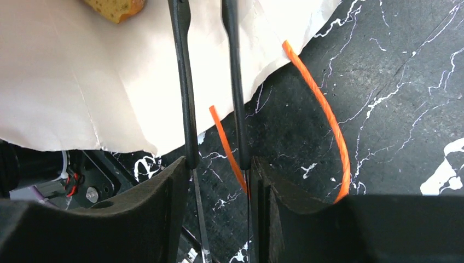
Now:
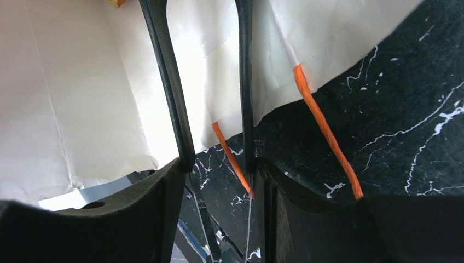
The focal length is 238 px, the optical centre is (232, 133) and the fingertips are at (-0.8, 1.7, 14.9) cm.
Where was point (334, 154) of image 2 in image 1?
[308, 142]
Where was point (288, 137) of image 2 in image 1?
[273, 135]
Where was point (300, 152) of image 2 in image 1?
[282, 144]
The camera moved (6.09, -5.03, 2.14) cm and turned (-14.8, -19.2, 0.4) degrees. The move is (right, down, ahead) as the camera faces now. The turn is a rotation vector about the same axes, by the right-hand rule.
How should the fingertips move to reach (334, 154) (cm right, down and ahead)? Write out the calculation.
In image 1: (308, 142)
Lens distortion: small
Without the rotation = (308, 142) rotated by (14.8, 19.2, -0.4) degrees = (415, 74)
Disparity in x = 415 - 334 = 81 px
Pixels from centre = 415 - 232 = 183 px
Depth = (focal length * move right - pixels from centre * move ahead) / disparity = (238 * 6.09 - 183 * 2.14) / 81 = (1449.42 - 391.62) / 81 = 1057.8 / 81 = 13.1 cm
Right of the camera = (x - centre x) * depth / focal length = (334 - 232) * 13.1 / 238 = 5.6 cm
Down from the camera = (y - centre y) * depth / focal length = (154 - 133) * 13.1 / 238 = 1.2 cm
From the fingertips = (right, down, depth) - fingertips = (5.6, 1.2, 13.1) - (-0.8, 1.7, 14.9) = (6.4, -0.5, -1.8) cm
Between the fingers? no
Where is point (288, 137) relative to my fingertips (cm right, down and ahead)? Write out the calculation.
In image 1: (273, 135)
Lens distortion: small
Without the rotation = (273, 135) rotated by (14.8, 19.2, -0.4) degrees = (367, 67)
Disparity in x = 367 - 288 = 79 px
Pixels from centre = 367 - 232 = 135 px
Depth = (focal length * move right - pixels from centre * move ahead) / disparity = (238 * 6.09 - 135 * 2.14) / 79 = (1449.42 - 288.9) / 79 = 1160.52 / 79 = 14.7 cm
Right of the camera = (x - centre x) * depth / focal length = (288 - 232) * 14.7 / 238 = 3.5 cm
Down from the camera = (y - centre y) * depth / focal length = (137 - 133) * 14.7 / 238 = 0.2 cm
From the fingertips = (right, down, depth) - fingertips = (3.5, 0.2, 14.7) - (-0.8, 1.7, 14.9) = (4.3, -1.5, -0.2) cm
Between the fingers? maybe
